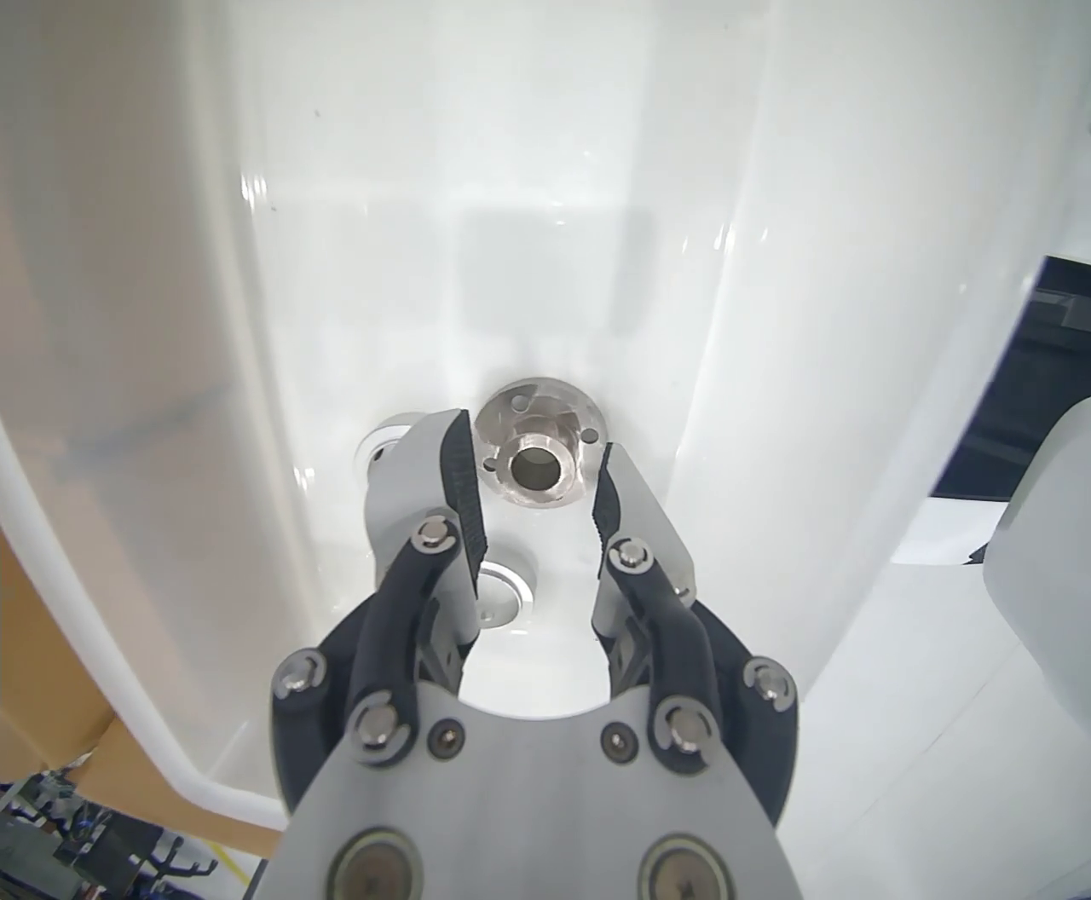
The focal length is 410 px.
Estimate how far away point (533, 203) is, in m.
0.135
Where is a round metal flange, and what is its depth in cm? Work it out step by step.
Pixel: (539, 432)
Opposite edges: (537, 377), (544, 507)
Span in pixels = √((544 - 537)² + (507 - 377)²) = 130 px
Physical span ≈ 4.7 cm
Depth = focal length × physical span / span in pixels = 410 × 4.7 / 130 = 14.8 cm
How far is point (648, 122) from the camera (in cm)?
12.2
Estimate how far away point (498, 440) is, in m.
0.143
